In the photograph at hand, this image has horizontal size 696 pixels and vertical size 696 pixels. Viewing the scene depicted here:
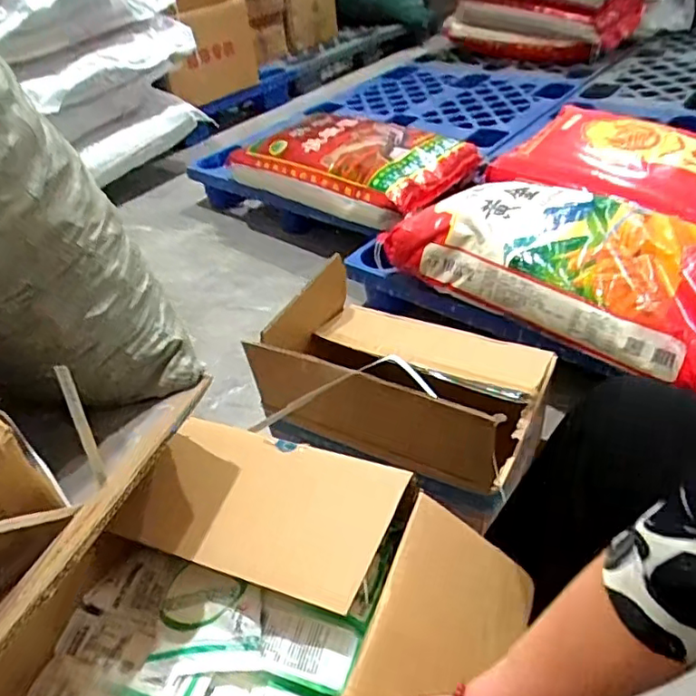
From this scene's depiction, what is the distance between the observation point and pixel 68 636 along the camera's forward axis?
58.2cm

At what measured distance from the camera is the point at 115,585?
62.5 centimetres

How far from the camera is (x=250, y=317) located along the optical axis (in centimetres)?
141.0

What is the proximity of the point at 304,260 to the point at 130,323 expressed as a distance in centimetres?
59.6

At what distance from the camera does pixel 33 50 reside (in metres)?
1.662

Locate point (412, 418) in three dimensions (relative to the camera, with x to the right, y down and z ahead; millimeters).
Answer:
(82, 88, 725)

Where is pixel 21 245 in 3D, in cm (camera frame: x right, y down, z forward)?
(-50.8, -16.0, 89.5)

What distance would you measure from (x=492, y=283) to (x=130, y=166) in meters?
1.570

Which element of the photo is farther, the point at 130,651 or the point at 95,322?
the point at 95,322

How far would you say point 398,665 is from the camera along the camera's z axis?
48.4 cm

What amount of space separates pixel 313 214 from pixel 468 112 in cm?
72.8

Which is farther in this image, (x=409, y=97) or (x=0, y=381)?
(x=409, y=97)

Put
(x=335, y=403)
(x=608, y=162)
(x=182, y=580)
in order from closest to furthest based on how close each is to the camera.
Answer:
(x=182, y=580), (x=335, y=403), (x=608, y=162)

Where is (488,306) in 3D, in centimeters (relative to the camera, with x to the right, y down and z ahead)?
(25.3, -7.4, 103.6)

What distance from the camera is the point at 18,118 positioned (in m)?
0.847

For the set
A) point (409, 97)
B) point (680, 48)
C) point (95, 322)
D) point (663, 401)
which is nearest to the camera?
point (663, 401)

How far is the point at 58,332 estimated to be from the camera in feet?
3.361

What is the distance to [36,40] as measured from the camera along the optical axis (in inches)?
65.69

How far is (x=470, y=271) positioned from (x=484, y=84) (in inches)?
48.05

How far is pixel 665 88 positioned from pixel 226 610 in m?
1.911

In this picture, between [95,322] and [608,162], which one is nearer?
[95,322]

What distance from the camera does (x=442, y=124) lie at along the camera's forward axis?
75.76 inches

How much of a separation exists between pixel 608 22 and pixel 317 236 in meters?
1.165
